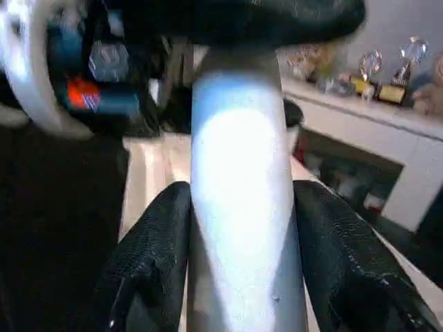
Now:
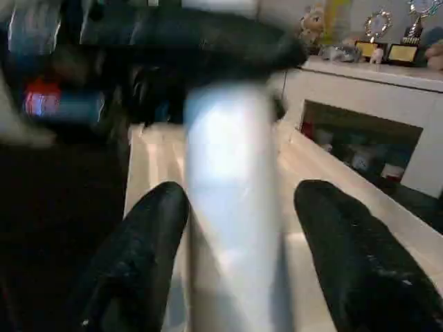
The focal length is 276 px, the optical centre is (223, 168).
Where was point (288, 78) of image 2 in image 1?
hidden
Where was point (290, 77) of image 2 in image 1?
hidden
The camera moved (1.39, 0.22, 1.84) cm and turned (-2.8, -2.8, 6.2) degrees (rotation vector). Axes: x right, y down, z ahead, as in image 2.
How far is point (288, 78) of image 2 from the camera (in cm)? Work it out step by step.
Match in image 1: hidden, so can't triangulate
Depth by eye ≈ 72.7 cm
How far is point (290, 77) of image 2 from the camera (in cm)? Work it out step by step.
Match in image 1: hidden, so can't triangulate
Depth by eye ≈ 72.3 cm
